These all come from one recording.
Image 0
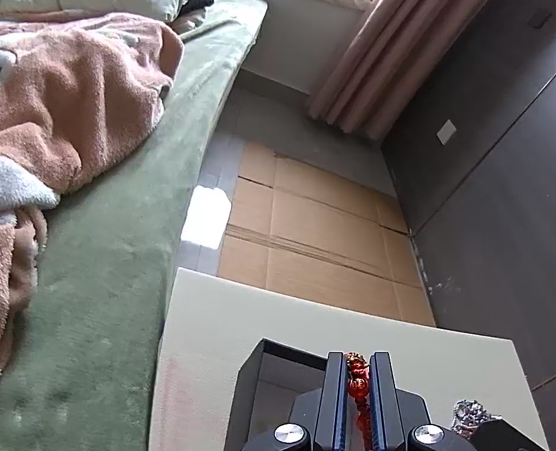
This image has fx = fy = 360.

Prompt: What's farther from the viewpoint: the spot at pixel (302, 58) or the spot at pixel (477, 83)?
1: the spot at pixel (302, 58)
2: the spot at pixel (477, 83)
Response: 1

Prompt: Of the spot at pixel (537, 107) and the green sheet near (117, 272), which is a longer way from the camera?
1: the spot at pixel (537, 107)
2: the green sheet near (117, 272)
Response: 1

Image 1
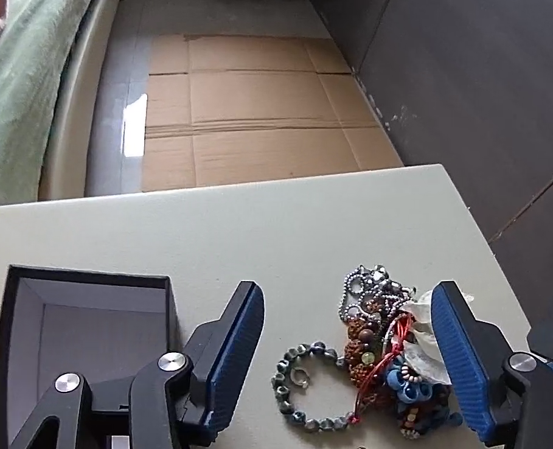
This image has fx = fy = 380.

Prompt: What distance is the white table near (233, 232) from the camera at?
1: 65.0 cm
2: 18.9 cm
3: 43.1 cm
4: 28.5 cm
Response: 4

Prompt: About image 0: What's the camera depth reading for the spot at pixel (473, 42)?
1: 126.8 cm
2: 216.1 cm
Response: 1

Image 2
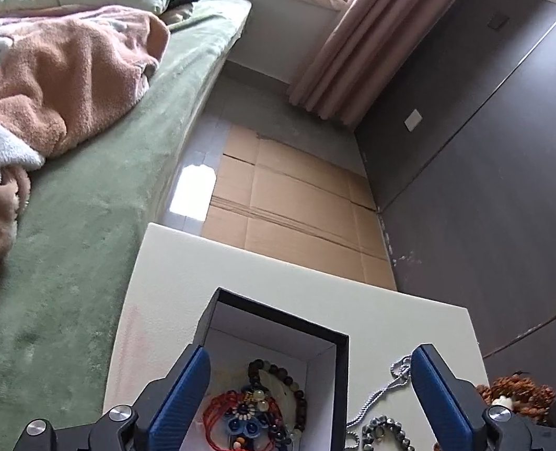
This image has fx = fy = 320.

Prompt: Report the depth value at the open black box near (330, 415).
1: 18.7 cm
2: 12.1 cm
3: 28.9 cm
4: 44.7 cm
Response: 1

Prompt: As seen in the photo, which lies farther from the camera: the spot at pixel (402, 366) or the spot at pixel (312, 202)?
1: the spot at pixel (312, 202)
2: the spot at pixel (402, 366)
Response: 1

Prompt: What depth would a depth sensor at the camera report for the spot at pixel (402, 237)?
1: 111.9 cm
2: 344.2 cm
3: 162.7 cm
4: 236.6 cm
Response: 1

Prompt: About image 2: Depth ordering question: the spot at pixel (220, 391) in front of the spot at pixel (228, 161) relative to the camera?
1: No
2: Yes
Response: 2

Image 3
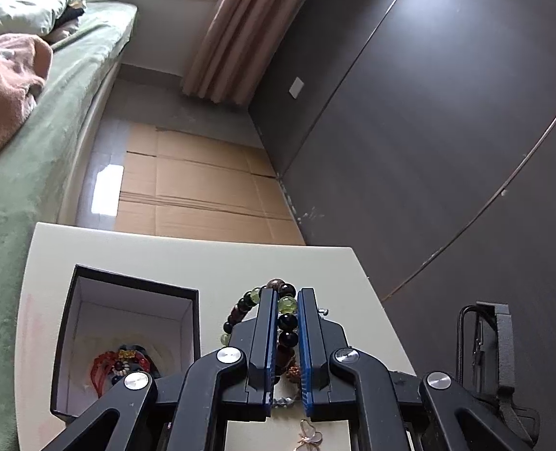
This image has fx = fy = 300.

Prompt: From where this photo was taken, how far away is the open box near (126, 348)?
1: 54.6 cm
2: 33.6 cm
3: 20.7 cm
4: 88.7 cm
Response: 3

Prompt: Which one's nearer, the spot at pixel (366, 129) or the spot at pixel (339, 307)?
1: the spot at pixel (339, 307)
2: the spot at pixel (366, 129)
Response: 1

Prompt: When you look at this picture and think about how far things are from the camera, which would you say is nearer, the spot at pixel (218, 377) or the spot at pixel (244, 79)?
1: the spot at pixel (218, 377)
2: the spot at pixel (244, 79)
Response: 1

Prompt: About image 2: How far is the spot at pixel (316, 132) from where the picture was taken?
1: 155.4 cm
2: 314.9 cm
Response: 1

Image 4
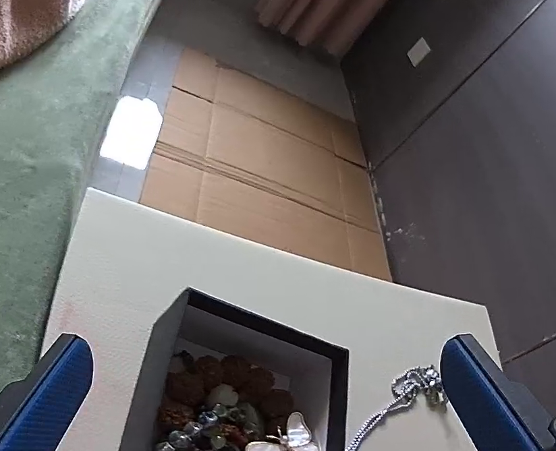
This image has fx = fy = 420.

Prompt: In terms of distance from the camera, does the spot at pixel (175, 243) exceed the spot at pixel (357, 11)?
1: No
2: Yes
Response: 1

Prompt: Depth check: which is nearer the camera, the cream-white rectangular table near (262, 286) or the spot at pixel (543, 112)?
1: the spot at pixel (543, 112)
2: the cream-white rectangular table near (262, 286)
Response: 2

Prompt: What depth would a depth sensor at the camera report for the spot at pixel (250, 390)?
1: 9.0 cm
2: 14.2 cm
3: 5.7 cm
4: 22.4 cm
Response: 4

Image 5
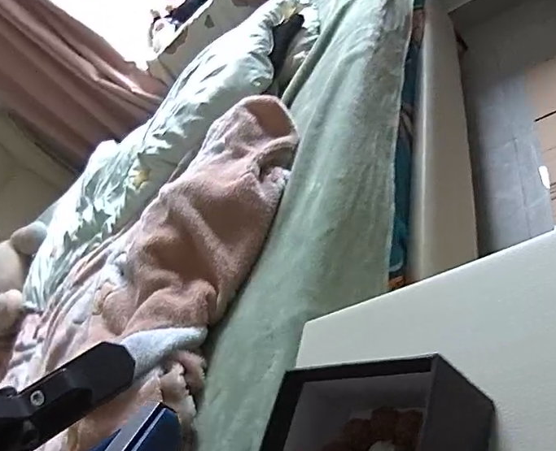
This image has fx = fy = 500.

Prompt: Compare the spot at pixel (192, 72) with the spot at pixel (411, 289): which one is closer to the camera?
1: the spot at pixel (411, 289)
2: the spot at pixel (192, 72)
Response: 1

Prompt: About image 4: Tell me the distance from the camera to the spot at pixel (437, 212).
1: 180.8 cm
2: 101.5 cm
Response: 2

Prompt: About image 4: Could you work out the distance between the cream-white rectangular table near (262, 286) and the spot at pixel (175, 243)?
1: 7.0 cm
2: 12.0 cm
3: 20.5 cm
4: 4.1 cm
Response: 1

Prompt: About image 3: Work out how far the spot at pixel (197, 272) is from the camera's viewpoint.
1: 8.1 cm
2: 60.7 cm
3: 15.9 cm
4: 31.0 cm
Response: 4

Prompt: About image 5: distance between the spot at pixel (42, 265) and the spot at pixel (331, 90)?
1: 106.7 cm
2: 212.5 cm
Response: 1

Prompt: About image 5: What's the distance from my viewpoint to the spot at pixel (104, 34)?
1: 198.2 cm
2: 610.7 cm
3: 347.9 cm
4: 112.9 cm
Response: 1

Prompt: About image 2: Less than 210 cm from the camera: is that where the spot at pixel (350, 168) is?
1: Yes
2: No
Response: 1

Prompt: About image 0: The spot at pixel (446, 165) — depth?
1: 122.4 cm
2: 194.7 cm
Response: 1

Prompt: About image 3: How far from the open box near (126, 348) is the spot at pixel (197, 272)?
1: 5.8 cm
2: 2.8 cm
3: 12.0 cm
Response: 3

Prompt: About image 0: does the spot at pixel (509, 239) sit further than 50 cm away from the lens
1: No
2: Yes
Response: 2

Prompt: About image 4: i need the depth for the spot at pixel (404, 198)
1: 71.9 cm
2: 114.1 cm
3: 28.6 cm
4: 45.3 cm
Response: 2

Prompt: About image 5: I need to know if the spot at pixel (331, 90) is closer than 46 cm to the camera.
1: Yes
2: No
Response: 2

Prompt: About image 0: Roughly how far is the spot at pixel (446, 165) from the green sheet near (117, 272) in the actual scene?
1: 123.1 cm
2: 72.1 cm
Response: 1

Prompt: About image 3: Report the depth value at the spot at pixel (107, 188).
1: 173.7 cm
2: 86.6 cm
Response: 2

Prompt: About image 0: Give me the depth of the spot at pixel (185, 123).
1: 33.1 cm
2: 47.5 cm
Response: 2

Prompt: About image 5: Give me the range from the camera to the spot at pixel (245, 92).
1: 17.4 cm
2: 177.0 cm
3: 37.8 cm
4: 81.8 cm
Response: 4

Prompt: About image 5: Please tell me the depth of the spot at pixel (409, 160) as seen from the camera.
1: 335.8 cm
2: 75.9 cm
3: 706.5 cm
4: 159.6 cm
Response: 2

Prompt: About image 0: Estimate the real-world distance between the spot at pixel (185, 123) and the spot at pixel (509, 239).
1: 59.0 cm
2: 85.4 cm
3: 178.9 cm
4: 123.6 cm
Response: 2

